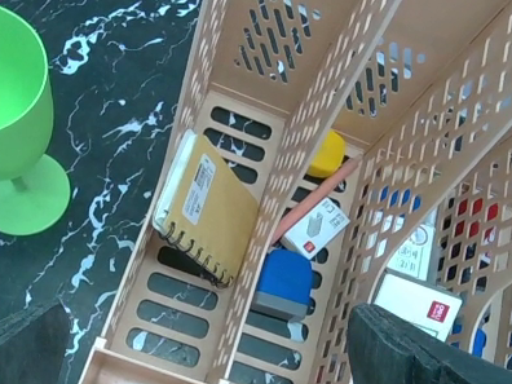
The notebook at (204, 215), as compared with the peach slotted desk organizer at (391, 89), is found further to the left in the image.
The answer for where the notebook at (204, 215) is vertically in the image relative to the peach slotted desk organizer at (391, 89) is down.
